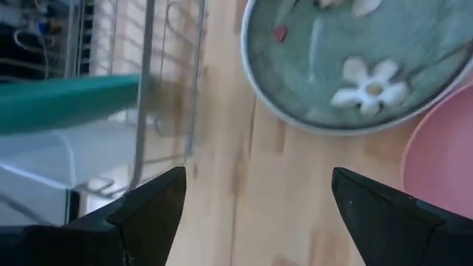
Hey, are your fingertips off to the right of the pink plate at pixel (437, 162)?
Nope
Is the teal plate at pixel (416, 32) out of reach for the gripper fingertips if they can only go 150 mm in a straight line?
Yep
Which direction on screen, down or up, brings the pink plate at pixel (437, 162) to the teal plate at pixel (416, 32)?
Up
